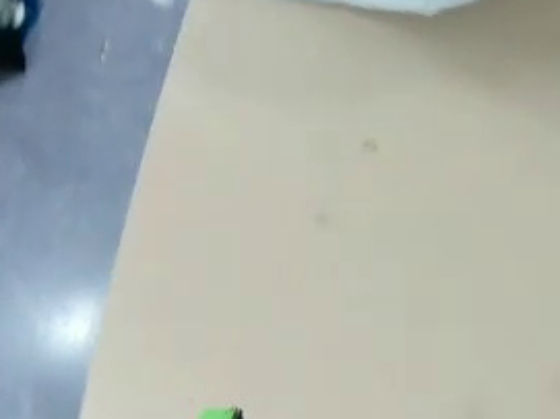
Depth reading at point (176, 343)? Reply in plain English.

Point (176, 343) lies at roughly 0.557 meters from the camera.

Camera distance of point (89, 153)? Reply in plain English.

From the lens, point (89, 153) is about 1.816 meters away.

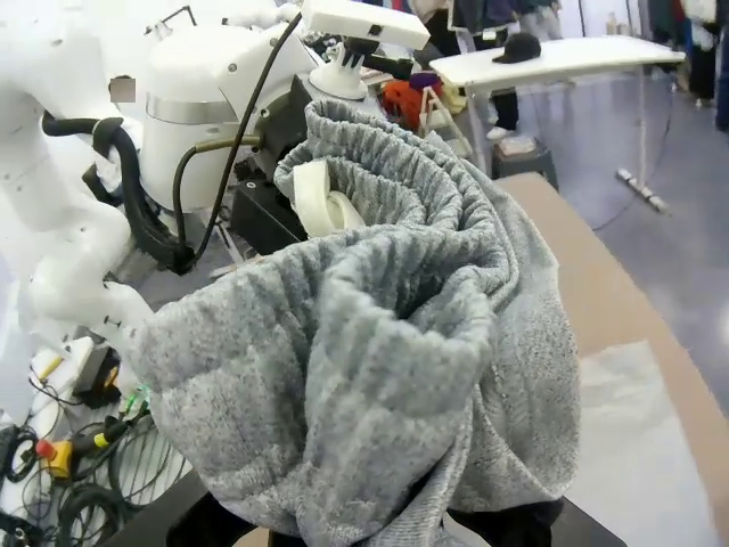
Depth reading at point (702, 310)? Reply in plain English.

Point (702, 310) lies at roughly 1.257 meters from the camera.

Camera distance of point (368, 456)? Reply in plain English.

From the lens, point (368, 456) is about 0.067 meters away.

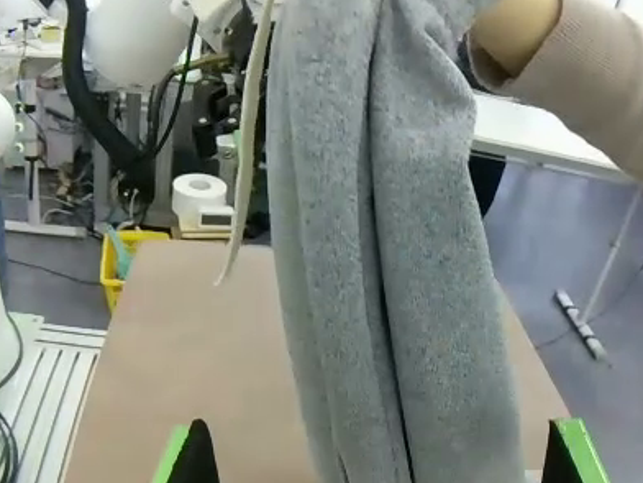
Depth reading at point (36, 163)? Reply in plain English.

Point (36, 163) lies at roughly 2.285 meters from the camera.

Camera distance of point (548, 130)? Reply in plain English.

From the lens, point (548, 130) is about 2.057 meters away.

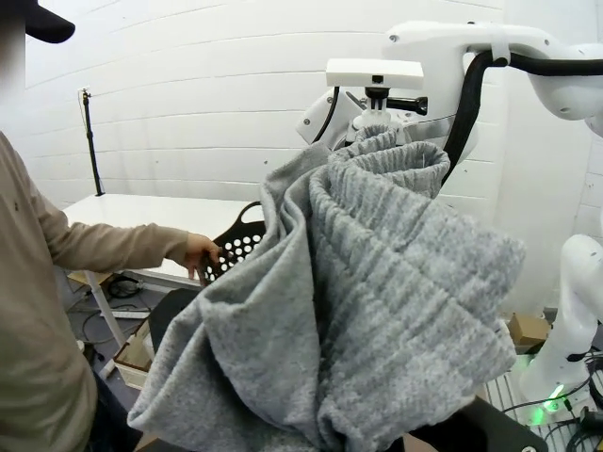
Depth reading at point (570, 209)? Reply in plain English.

Point (570, 209) lies at roughly 1.449 meters from the camera.

Camera distance of point (147, 21)? Reply in plain English.

From the lens, point (147, 21) is about 1.548 meters away.

